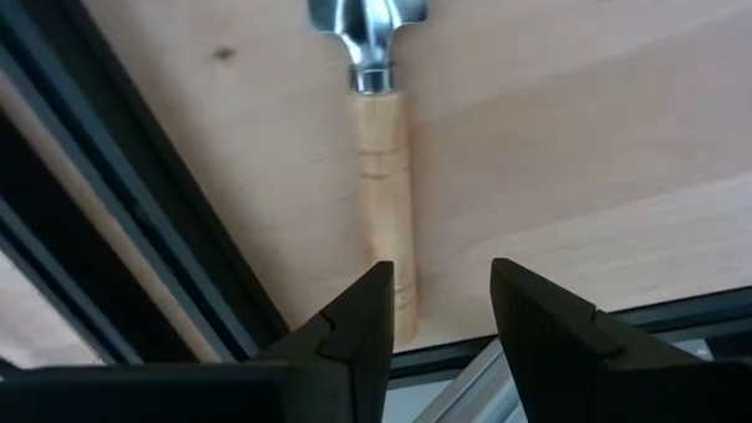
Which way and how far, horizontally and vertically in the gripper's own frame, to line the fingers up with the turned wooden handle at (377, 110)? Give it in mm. left 17, up 40
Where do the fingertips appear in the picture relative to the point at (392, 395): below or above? above
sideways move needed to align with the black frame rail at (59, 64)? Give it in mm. left 112
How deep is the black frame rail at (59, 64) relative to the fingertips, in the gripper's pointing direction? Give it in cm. 2.9
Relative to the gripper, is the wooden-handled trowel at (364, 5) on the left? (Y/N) Y
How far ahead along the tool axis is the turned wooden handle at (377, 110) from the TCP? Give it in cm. 2.6
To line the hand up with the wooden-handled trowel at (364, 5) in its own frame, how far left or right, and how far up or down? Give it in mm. left 20, up 69
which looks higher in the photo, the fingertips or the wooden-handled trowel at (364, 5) the wooden-handled trowel at (364, 5)
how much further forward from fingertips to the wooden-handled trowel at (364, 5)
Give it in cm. 2.5
